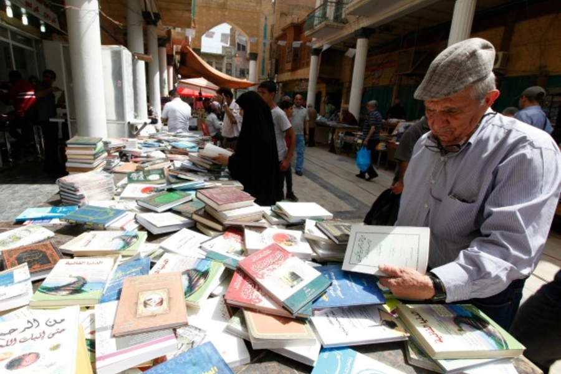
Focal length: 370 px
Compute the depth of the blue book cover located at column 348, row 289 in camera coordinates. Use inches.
Maybe 33in.

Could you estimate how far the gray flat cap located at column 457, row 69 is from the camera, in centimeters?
Maybe 78cm.

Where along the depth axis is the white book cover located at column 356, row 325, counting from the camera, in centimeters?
78cm from the camera.

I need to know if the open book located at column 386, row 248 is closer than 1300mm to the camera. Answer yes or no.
yes

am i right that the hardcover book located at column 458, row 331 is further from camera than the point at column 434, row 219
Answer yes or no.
no

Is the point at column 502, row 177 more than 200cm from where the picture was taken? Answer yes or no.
no

